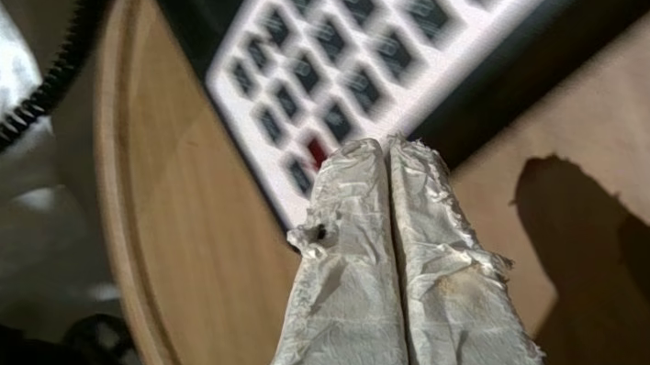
[request] Verify: point 271,204 has smaller depth from the camera than point 403,228.
1. Yes 2. No
[reply] 2. No
[request] Point 275,138 is how far from the camera?
1. 33.6cm 2. 20.4cm 3. 55.5cm
[reply] 2. 20.4cm
[request] Estimate depth: point 636,345.
1. 29.9cm 2. 54.0cm 3. 16.6cm 4. 9.2cm
[reply] 3. 16.6cm
[request] From the camera's point of view, is point 192,315 more than 73cm away?
1. Yes 2. No
[reply] 2. No
[request] Find the distance between point 192,315 and point 275,138.
1. 55.3cm 2. 27.0cm 3. 113.4cm 4. 13.1cm
[reply] 4. 13.1cm
